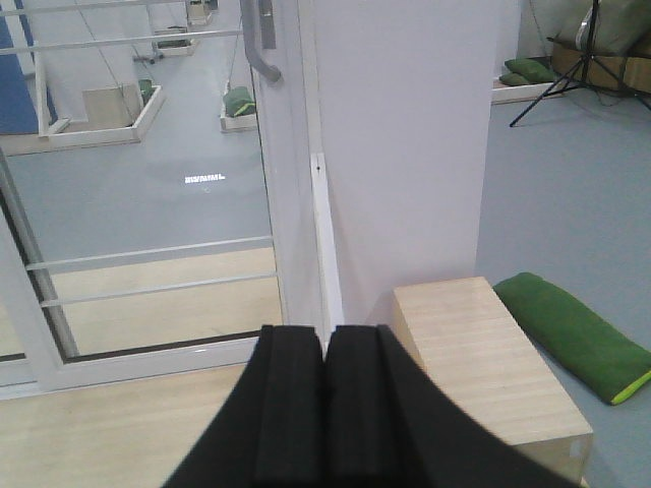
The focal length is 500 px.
Depth reading at the spot at pixel 586,217?
Answer:
201.6cm
Estimate, in the real 3D scene, the distance from the green cushion at pixel 574,331 to the white wall at pixel 396,132.
Answer:
72.9cm
What's the z-distance of the spot at pixel 218,336 from the camera?
Answer:
135.4cm
Could you estimate how much farther the green cushion at pixel 574,331 is from the camera than the white wall at pixel 396,132?
Answer:
20.4cm
Depth comparison between the spot at pixel 157,31 and the spot at pixel 282,242: which is farther?
Answer:
the spot at pixel 282,242
